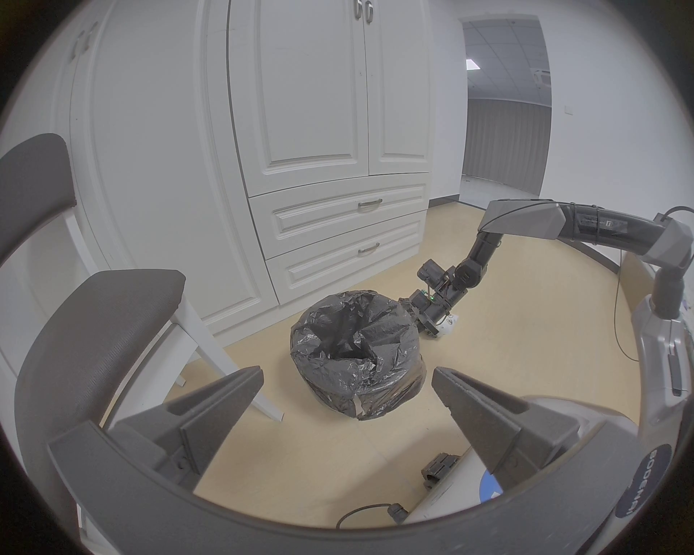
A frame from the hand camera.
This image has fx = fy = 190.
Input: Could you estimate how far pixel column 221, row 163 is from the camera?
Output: The depth is 33.5 centimetres.
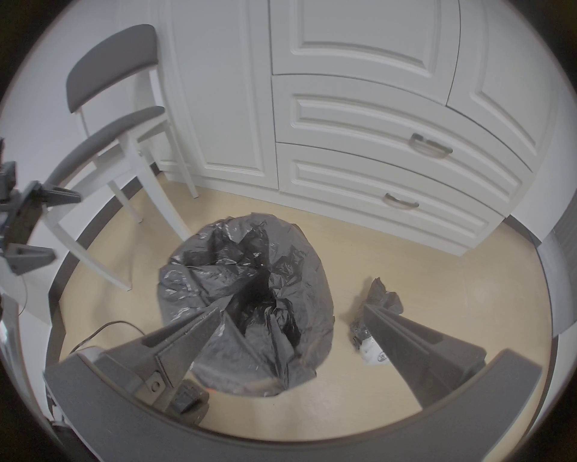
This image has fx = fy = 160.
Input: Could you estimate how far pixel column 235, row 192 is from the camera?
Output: The depth is 67.4 centimetres.
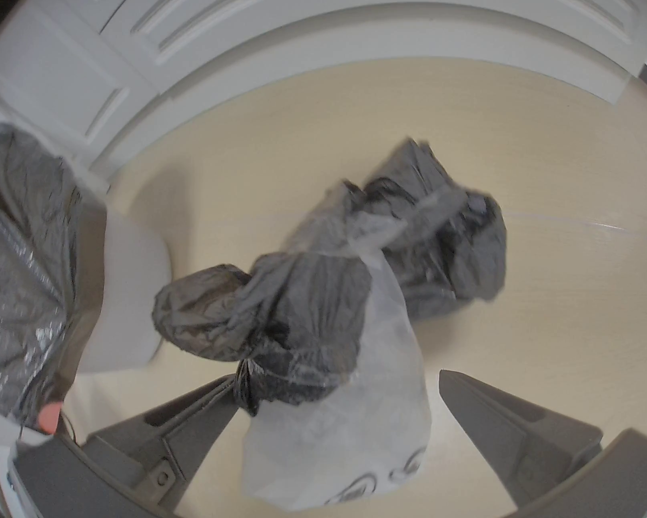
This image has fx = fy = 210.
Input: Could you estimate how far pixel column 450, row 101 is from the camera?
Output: The depth is 16.9 centimetres.
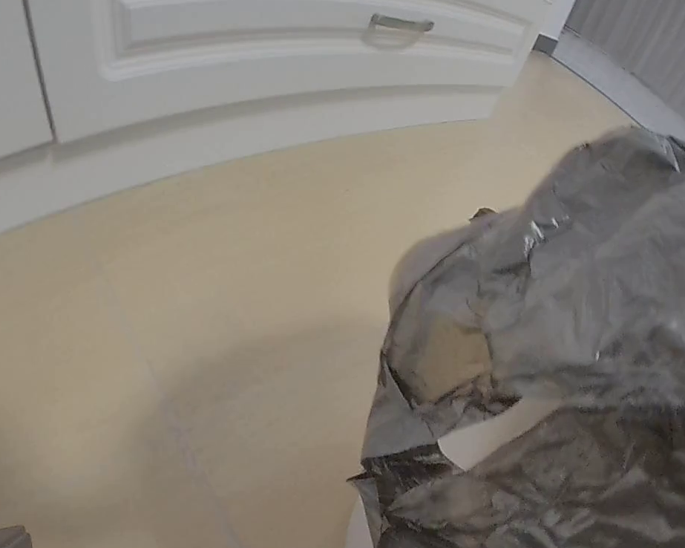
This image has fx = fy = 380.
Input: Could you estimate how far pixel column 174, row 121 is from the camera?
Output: The depth is 35.0 centimetres.
